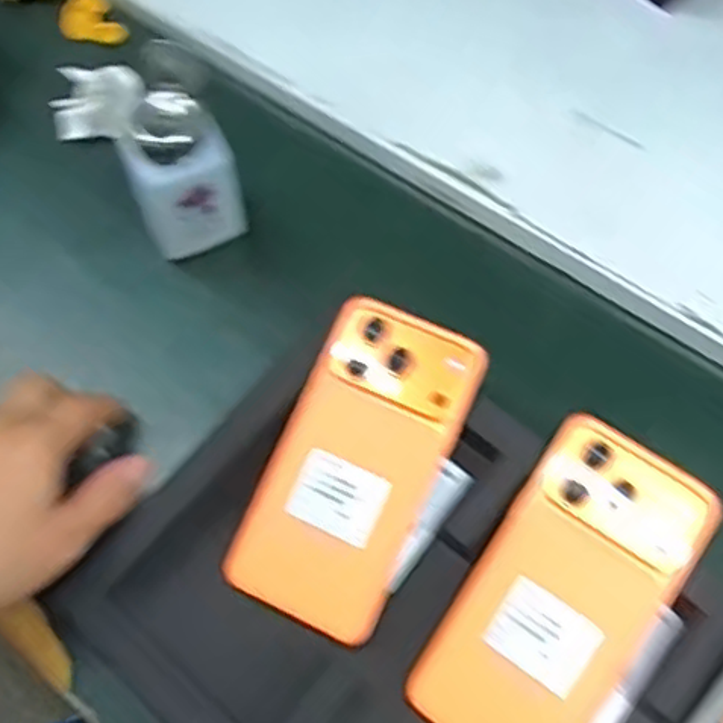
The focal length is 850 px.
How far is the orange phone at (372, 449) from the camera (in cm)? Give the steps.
Edges: (425, 319), (291, 618)
Physical size parallel to the image plane ≈ 16.6 cm
Size in the image = √((425 - 291)² + (618 - 319)²) = 328 px
Depth = focal length × physical size / size in the image = 850 × 16.6 / 328 = 43.0 cm
